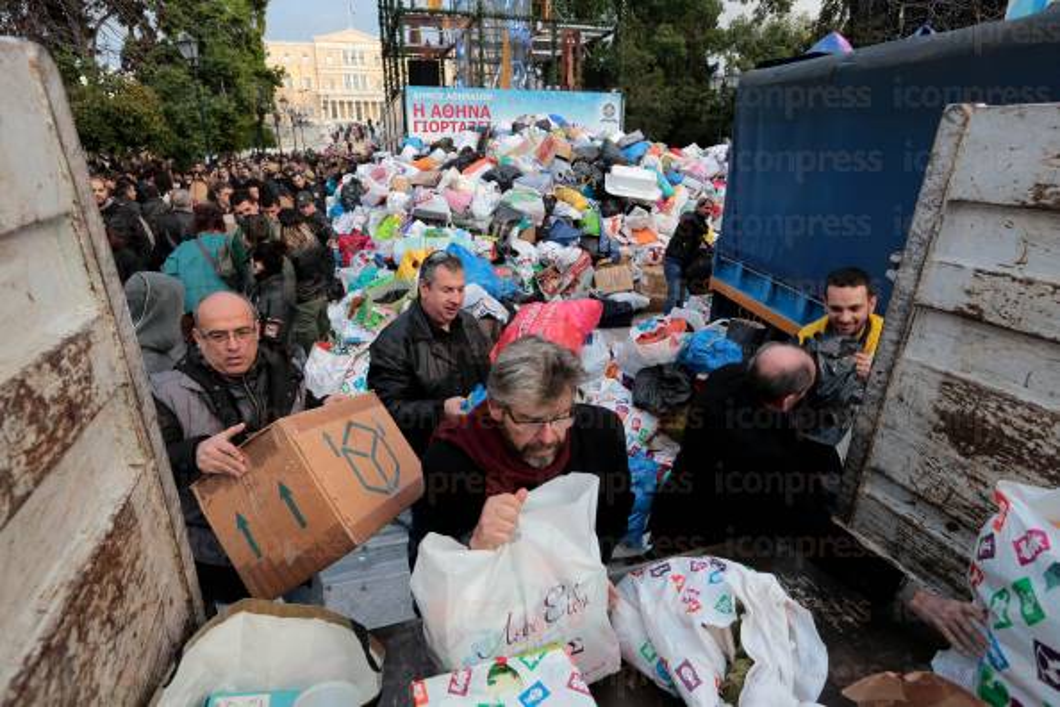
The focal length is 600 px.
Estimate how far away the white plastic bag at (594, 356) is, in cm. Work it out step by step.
Endpoints: (596, 331), (596, 379)
Actual size: about 32.9 cm
Size in pixels = 379 - 331 = 48 px
Distance = focal length * actual size / size in pixels = 600 * 32.9 / 48 = 411.2 cm
